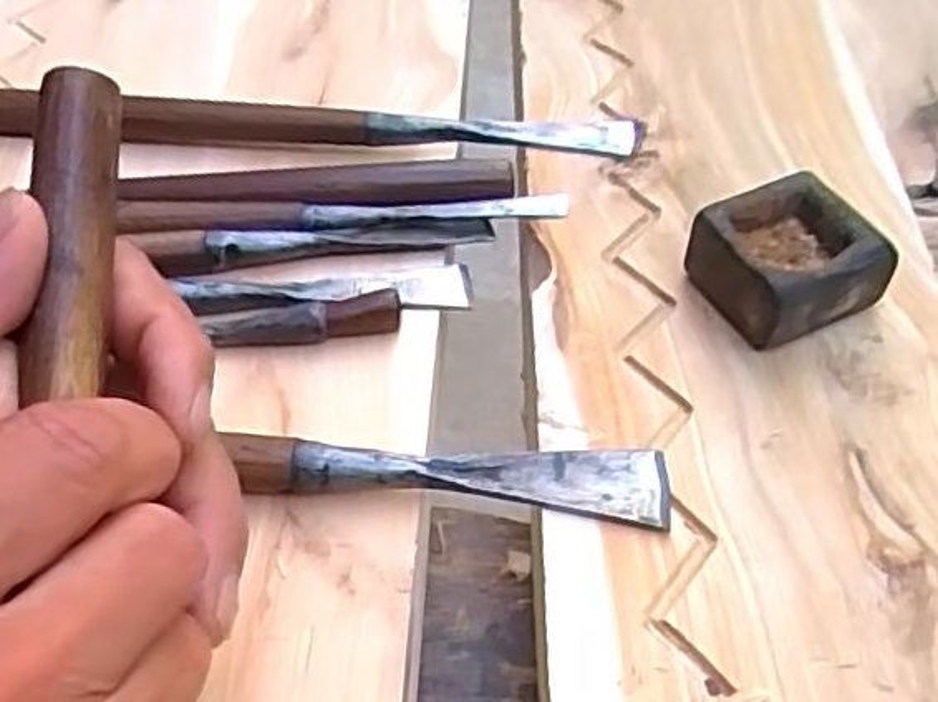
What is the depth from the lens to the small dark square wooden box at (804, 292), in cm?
31.7
